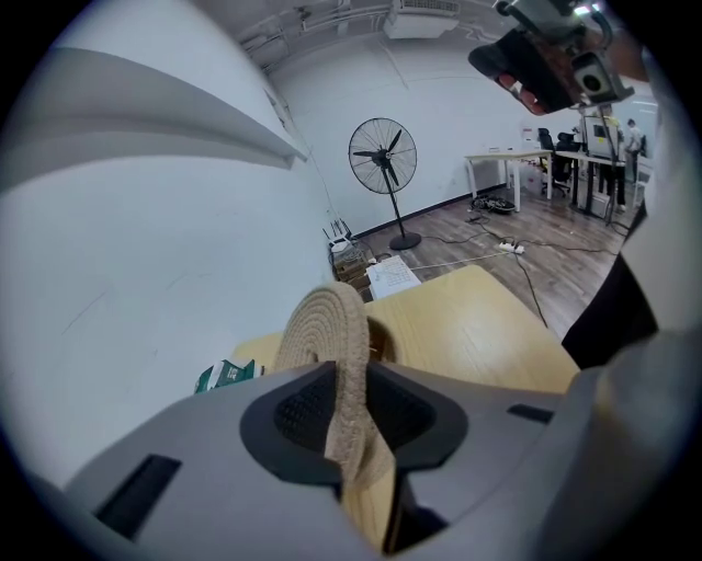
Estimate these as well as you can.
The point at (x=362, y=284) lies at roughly 6 ft from the camera.
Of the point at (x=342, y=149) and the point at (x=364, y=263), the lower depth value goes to the point at (x=364, y=263).
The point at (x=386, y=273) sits 4 ft from the camera.
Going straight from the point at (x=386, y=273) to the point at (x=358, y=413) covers 4 ft.
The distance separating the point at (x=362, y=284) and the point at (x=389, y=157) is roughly 5 ft.
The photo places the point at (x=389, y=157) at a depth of 5 ft.
